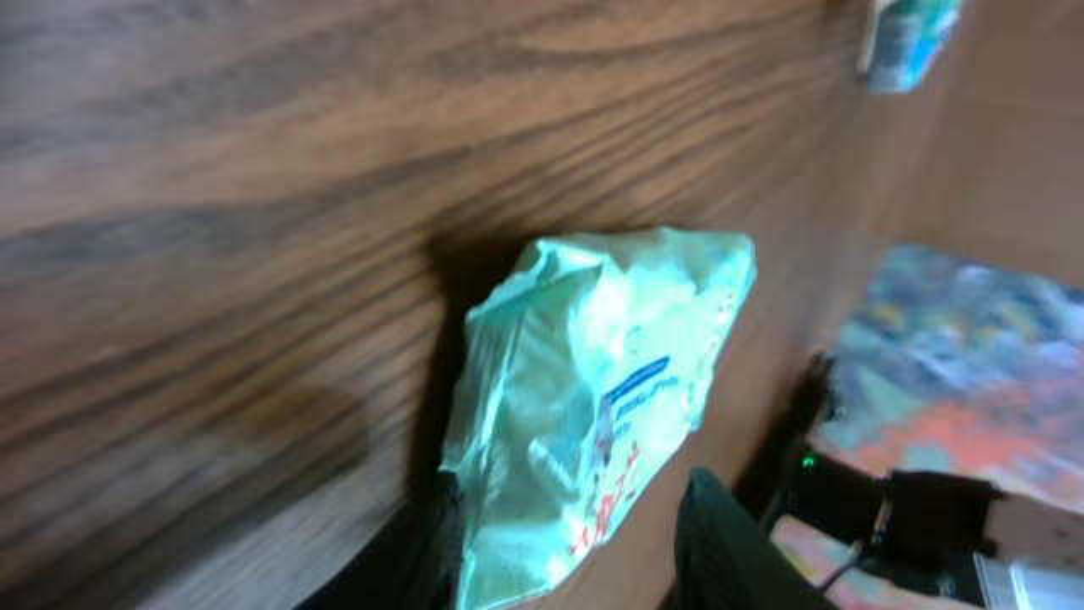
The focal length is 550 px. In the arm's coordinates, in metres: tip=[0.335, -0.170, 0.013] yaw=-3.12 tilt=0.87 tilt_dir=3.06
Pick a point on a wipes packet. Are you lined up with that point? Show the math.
Wipes packet: at (597, 332)
Spot straight below the gripper: (499, 473)
Gap right in the image ≈ 0.022 m
Gap up in the image ≈ 0.023 m
Image right, in the arm's axes = (cos(yaw), sin(yaw)) = (cos(-3.12), sin(-3.12)) = (-1.000, -0.022)
Image up, in the arm's axes = (-sin(yaw), cos(yaw)) = (0.022, -1.000)
Move = gap right × image right + gap up × image up = 0.022 × (-1.000, -0.022) + 0.023 × (0.022, -1.000) = (-0.021, -0.023) m
Target = tip + move = (0.335, -0.170) + (-0.021, -0.023) = (0.314, -0.193) m
Distance to move = √((-0.021)² + (-0.023)²) = 0.031 m
Lined up (within 0.02 m)? 0.031 ≥ 0.02, so no
